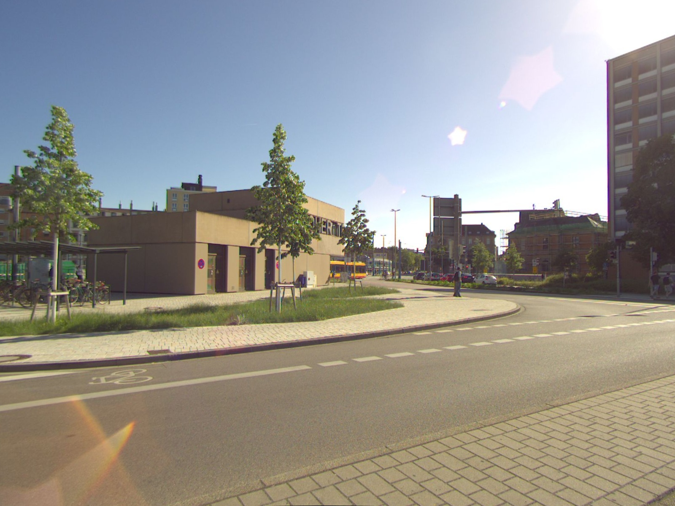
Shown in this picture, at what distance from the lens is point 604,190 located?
75.2m

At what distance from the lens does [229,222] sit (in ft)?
84.9

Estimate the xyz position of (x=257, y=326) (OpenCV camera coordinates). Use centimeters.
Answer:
(-199, 174, 1021)

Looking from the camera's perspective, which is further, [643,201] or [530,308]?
[643,201]

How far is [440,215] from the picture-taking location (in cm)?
2676

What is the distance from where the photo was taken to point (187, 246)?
2315 cm

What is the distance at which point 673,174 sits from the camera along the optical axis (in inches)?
1680

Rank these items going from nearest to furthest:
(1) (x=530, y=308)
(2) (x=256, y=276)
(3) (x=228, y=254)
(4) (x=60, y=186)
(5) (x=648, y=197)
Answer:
(4) (x=60, y=186), (1) (x=530, y=308), (3) (x=228, y=254), (2) (x=256, y=276), (5) (x=648, y=197)

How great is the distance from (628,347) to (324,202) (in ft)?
108

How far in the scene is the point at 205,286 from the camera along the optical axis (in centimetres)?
2417

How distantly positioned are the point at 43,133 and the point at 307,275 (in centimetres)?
2472

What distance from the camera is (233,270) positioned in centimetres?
2633

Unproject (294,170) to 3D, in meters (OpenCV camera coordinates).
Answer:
(-1.48, -2.68, 14.10)

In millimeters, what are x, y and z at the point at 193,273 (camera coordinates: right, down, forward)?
(-8103, 1101, 23021)

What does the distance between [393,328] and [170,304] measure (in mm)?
11588

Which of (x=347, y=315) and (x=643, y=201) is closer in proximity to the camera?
(x=347, y=315)

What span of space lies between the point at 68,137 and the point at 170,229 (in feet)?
40.9

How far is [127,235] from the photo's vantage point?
985 inches

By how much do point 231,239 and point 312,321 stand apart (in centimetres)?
1630

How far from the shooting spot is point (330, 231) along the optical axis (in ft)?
136

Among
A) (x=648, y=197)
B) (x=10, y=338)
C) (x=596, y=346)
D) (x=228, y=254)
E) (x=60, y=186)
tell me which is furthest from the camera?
(x=648, y=197)

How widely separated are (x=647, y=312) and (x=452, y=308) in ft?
20.6
